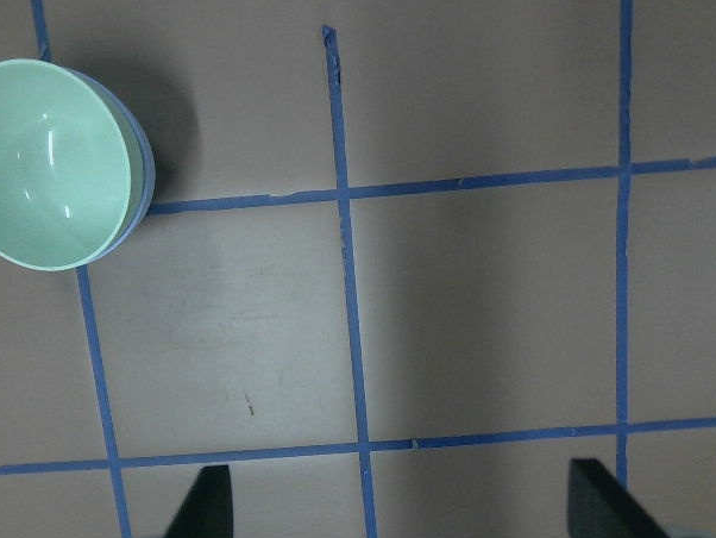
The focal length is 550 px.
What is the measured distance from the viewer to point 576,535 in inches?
5.49

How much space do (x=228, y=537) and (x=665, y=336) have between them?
47.0 cm

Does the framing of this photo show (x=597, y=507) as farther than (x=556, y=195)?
No

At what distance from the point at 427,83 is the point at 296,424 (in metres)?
0.33

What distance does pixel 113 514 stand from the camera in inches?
20.99

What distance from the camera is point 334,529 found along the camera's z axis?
53.3cm

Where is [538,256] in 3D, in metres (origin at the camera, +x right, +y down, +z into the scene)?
(0.158, -0.011, 0.487)

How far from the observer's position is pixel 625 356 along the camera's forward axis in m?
0.50

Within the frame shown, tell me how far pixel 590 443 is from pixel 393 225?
0.28 m

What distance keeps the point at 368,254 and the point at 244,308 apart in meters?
0.12

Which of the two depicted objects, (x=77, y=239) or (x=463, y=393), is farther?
(x=463, y=393)

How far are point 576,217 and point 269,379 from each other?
310mm

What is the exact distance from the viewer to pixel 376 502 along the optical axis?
1.733 ft

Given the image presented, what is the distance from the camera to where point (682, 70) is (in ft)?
1.50

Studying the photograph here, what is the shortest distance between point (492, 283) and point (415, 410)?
5.39 inches

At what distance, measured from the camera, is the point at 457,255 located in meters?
0.49

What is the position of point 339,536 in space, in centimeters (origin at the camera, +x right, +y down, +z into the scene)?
(-1.8, 26.1, 53.4)

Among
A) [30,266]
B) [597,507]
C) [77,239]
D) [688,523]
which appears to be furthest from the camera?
[688,523]

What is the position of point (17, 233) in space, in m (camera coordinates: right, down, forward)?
(-0.271, -0.028, 0.435)

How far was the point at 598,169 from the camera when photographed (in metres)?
0.47

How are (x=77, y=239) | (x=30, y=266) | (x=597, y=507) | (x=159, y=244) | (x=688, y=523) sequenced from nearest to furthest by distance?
(x=597, y=507) → (x=30, y=266) → (x=77, y=239) → (x=159, y=244) → (x=688, y=523)

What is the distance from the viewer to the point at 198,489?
13.0cm
